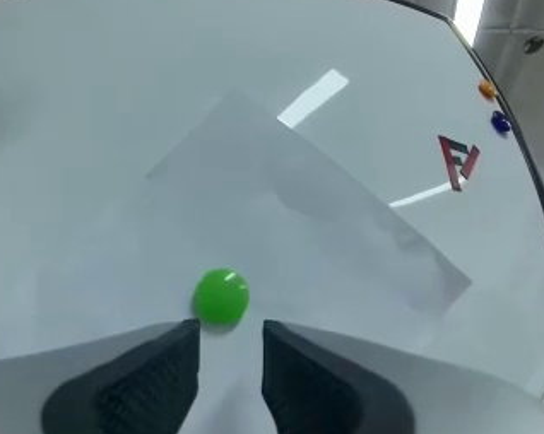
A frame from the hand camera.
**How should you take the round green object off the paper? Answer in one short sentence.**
Grip it gently by its sides and pull it straight away, taking care not to tear or crease the paper.

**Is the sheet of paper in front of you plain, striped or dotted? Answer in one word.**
Plain

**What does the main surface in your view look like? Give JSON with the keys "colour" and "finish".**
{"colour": "white", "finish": "glossy"}

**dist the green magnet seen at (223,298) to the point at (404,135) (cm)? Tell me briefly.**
roughly 20.4 centimeters

